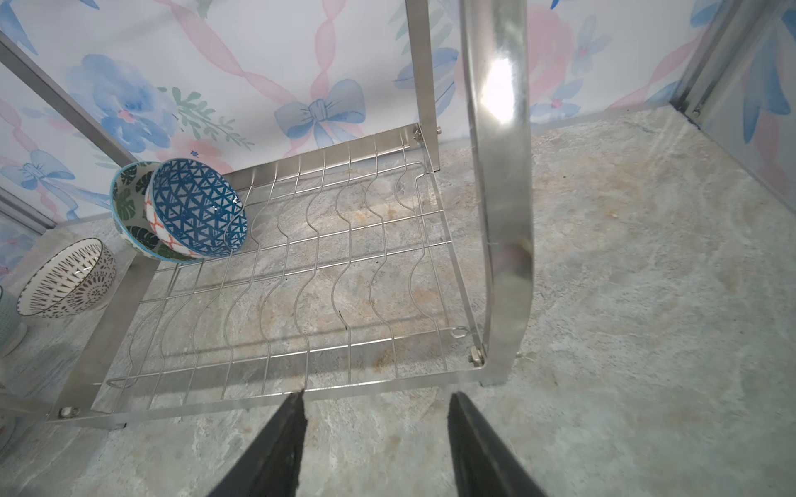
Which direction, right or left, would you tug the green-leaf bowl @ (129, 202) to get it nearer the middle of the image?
right
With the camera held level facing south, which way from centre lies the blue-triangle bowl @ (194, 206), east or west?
east
